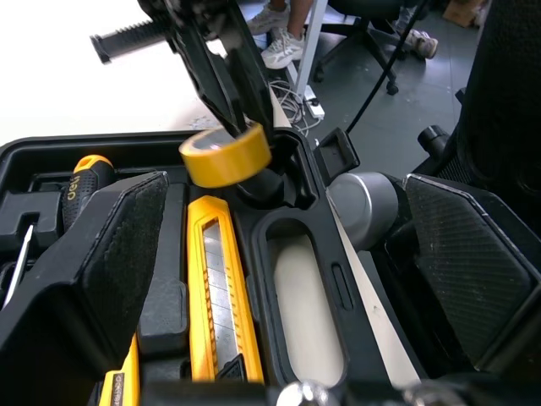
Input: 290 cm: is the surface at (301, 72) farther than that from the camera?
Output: No.
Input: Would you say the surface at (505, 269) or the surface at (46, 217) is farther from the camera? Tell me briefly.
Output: The surface at (46, 217).
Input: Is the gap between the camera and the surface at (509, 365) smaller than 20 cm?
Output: Yes.
